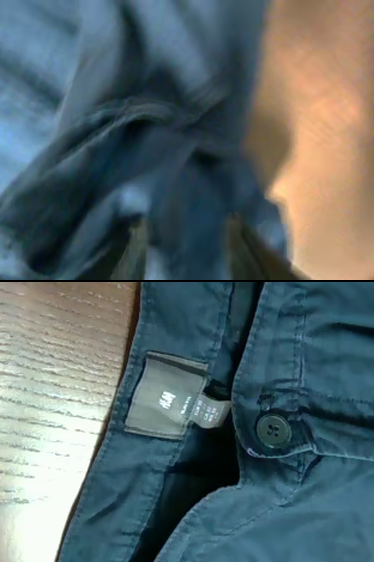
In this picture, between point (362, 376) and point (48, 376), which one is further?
point (362, 376)

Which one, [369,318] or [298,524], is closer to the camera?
[369,318]

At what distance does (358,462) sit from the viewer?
0.705ft

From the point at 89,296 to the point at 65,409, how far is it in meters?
0.051

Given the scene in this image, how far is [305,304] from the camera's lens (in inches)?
7.20

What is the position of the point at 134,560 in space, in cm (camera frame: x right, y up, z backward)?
(-3.0, -7.9, -21.9)

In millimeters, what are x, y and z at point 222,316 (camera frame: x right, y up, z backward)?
(16, 47, -178)

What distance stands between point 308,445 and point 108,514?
110 mm

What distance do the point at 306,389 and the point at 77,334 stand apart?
10.9 cm

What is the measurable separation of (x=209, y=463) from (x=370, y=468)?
9.8 cm

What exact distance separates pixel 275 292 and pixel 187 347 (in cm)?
4.6

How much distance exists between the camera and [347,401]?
202 millimetres

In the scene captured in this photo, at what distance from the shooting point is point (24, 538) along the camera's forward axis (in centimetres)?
20.3

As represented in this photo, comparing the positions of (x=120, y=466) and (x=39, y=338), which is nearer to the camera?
(x=39, y=338)

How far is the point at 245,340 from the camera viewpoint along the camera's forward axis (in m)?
0.185

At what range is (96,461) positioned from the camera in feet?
0.637

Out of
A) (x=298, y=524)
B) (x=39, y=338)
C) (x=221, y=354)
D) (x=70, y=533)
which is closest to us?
(x=39, y=338)

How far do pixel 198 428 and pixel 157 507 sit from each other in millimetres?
50

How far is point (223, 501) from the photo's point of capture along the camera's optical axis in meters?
0.186

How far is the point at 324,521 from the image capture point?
25.4 centimetres

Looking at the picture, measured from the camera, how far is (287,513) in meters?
0.238

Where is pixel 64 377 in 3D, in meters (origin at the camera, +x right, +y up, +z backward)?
(-0.054, 0.019, -0.174)

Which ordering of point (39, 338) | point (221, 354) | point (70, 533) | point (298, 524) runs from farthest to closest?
point (298, 524) > point (70, 533) > point (221, 354) > point (39, 338)
